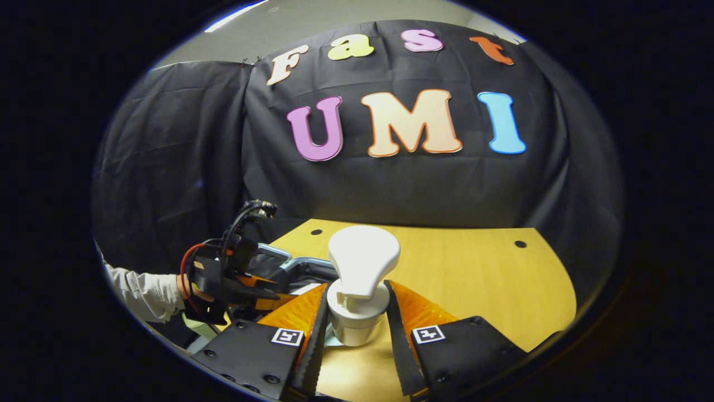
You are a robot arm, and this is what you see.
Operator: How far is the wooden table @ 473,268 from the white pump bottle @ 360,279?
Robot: 541 mm.
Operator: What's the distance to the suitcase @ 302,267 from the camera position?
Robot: 472 mm.
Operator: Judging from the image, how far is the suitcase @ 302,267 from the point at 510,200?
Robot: 873 mm.
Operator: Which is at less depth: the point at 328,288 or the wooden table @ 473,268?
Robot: The point at 328,288.
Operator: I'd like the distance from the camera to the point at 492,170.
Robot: 572 mm.
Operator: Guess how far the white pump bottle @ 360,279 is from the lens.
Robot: 87 mm.
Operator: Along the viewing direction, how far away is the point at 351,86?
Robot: 654 mm.
